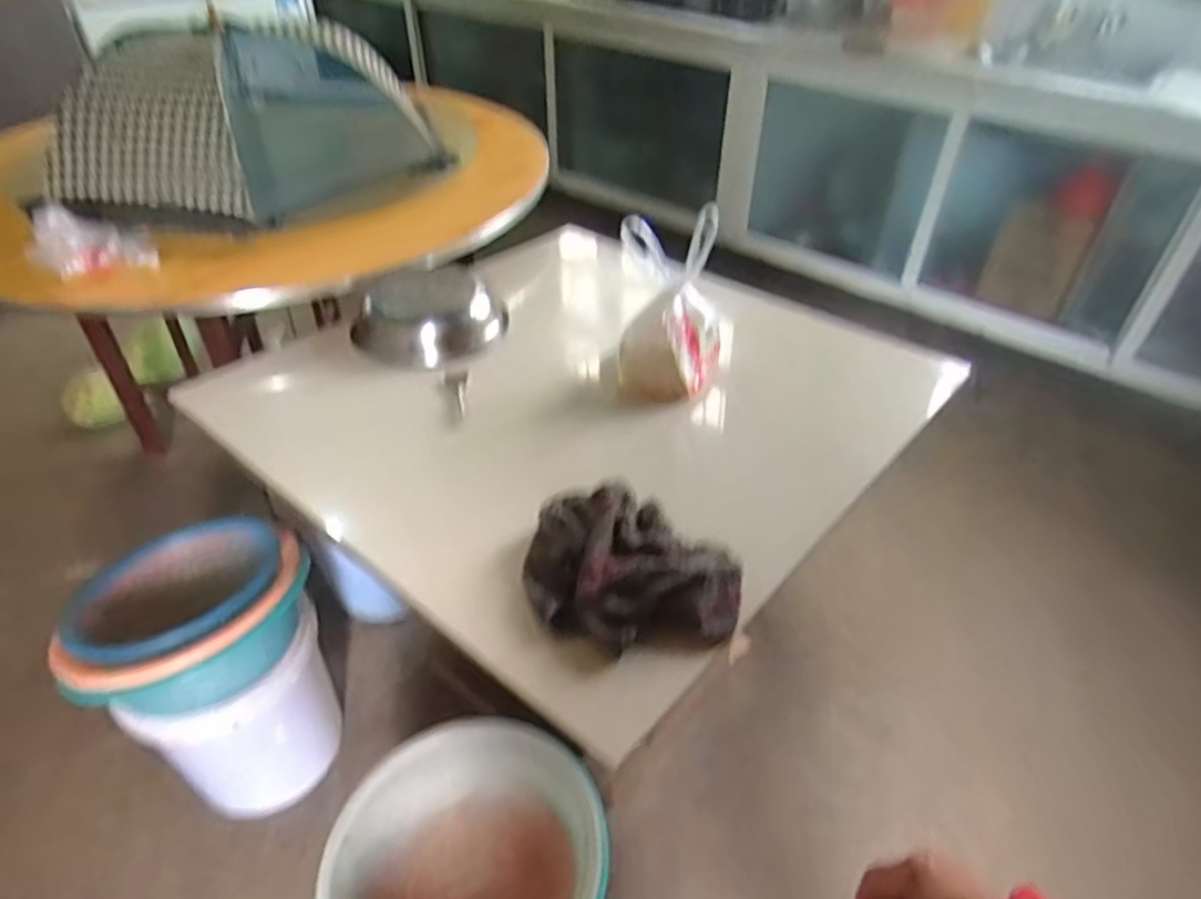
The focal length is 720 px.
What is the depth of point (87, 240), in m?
1.029
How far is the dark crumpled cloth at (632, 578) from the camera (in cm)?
69.6
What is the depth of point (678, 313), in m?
0.900
